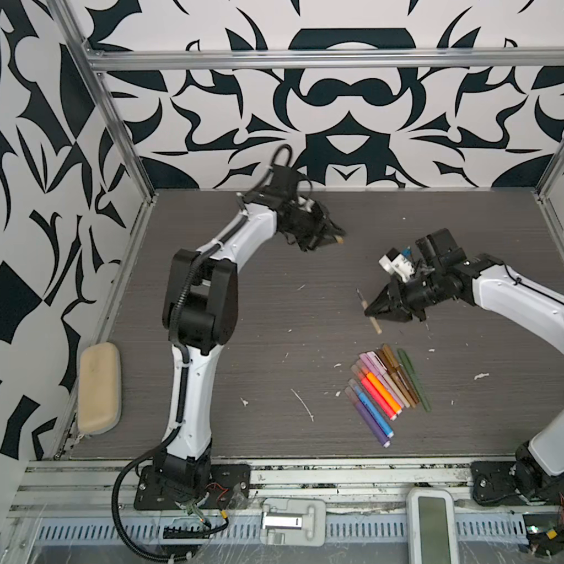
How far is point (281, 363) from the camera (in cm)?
90.3
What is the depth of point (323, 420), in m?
0.829
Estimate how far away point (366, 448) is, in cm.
79.9
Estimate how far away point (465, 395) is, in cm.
86.0
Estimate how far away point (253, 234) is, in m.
0.684
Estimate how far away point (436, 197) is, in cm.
124.3
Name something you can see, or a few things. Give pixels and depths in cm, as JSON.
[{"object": "brown pen", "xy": [379, 352], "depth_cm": 90.9}, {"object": "dark tan pen", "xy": [389, 354], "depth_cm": 90.5}]
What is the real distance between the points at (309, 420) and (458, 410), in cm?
29.9
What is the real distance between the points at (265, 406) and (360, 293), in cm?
29.8
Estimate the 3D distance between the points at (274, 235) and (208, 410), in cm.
31.0
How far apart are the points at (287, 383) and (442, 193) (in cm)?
70.3
